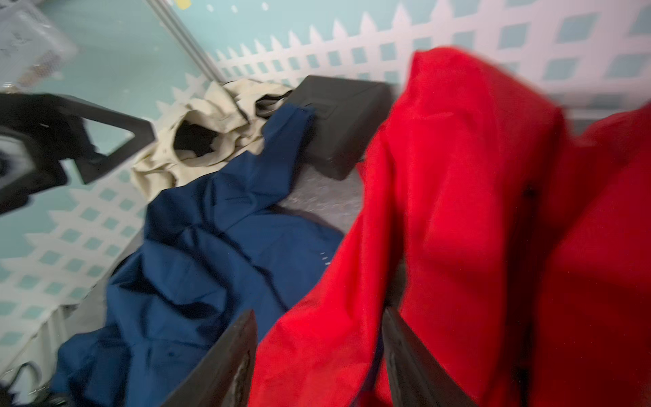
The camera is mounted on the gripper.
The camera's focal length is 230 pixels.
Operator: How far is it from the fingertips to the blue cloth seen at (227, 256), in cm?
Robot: Estimated at 31.7 cm.
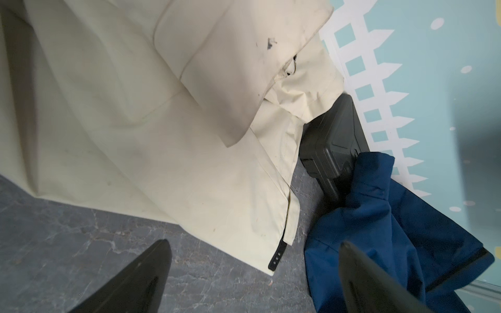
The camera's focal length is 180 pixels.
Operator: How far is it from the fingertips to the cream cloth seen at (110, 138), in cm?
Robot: Estimated at 12.6 cm.
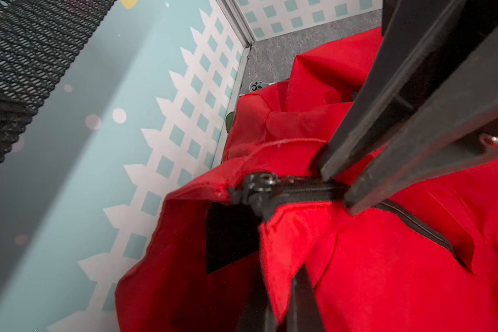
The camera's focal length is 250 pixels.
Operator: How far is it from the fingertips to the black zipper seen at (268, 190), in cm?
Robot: Estimated at 3.5 cm.
